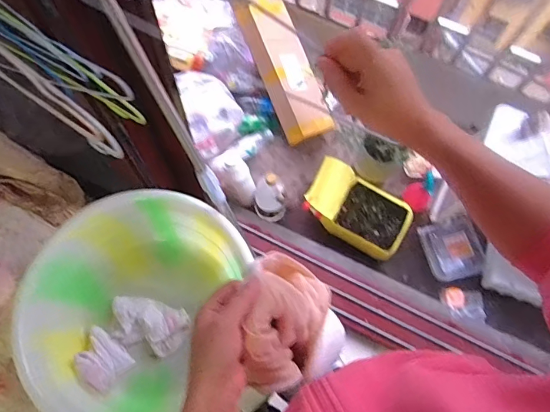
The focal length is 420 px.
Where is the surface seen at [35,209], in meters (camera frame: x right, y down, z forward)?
(-0.529, 0.008, 0.933)

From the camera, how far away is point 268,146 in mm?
1615

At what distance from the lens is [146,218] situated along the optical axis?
3.118ft

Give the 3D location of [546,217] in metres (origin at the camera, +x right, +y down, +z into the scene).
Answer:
(0.240, 0.010, 0.373)

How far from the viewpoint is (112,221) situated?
93.8cm

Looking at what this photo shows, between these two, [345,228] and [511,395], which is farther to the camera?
[345,228]

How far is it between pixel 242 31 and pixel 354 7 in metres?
0.417

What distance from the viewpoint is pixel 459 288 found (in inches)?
57.19

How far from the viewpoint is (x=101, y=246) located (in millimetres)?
942

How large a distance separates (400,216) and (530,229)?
1.035 m

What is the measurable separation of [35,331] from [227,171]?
0.685 meters

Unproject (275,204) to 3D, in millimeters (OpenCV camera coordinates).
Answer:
(3, -5, 1468)

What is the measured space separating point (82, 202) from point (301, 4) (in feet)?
3.725

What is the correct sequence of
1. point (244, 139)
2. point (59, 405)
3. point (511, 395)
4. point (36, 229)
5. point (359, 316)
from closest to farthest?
point (511, 395)
point (59, 405)
point (36, 229)
point (359, 316)
point (244, 139)

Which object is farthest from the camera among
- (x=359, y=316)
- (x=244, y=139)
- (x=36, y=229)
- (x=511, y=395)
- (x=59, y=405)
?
(x=244, y=139)

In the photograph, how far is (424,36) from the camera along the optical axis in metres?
1.578

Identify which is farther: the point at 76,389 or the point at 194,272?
the point at 194,272

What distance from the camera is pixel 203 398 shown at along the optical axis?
0.370 m

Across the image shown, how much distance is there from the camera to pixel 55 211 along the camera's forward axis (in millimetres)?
949

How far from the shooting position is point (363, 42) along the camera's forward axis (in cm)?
35.2

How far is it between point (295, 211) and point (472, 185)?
1139mm

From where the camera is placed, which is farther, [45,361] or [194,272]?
[194,272]

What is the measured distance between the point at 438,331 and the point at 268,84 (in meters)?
1.017
